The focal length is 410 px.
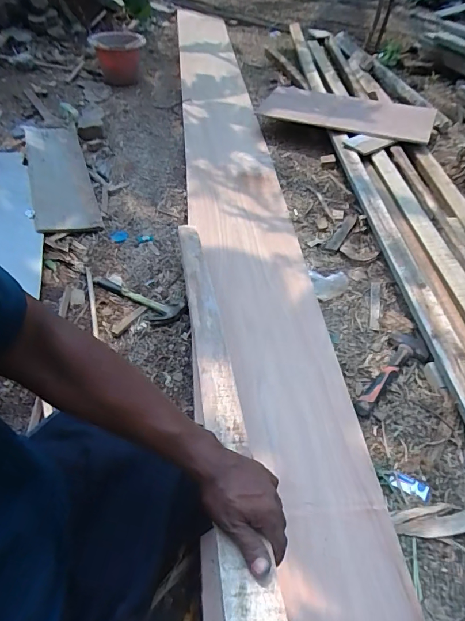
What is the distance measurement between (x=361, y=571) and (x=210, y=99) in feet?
7.10

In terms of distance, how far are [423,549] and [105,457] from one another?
1.889 feet

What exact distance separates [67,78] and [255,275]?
6.758 ft

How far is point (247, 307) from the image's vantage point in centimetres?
110.8

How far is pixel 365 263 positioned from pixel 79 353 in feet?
3.43

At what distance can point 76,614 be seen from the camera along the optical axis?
1.348 ft

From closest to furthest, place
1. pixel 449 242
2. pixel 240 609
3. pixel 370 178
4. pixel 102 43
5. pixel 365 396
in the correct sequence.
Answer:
pixel 240 609 → pixel 365 396 → pixel 449 242 → pixel 370 178 → pixel 102 43

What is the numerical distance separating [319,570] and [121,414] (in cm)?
46.9

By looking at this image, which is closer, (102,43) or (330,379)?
(330,379)

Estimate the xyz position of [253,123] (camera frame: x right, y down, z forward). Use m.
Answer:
(0.102, -0.904, 1.972)

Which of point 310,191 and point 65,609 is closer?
point 65,609

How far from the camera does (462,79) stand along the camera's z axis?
1.93 meters

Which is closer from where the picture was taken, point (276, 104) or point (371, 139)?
point (371, 139)

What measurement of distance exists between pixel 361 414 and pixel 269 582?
548mm

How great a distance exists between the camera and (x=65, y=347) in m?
0.38

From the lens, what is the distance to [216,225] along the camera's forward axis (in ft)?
4.37

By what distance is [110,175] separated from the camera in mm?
1647

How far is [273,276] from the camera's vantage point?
1188 mm

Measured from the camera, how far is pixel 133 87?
7.886ft

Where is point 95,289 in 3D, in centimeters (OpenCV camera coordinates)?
(-38.8, -6.0, 115.5)

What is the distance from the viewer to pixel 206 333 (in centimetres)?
77.4

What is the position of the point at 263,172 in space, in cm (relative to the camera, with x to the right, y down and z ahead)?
(12.4, -54.5, 161.1)

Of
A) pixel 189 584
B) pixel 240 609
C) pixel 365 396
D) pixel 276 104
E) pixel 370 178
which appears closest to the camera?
pixel 240 609
